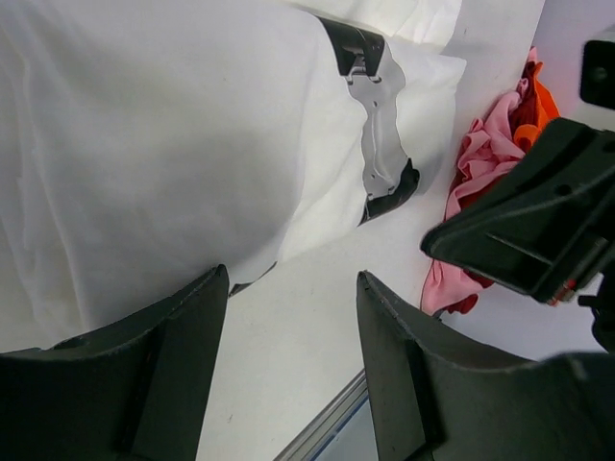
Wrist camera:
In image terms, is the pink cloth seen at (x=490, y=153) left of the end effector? nope
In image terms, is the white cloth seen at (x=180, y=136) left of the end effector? yep
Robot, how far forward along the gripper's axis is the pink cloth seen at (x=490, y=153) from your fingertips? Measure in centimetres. 28.3 cm ahead.
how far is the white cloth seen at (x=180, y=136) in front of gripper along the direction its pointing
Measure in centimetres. About 1.7 cm.
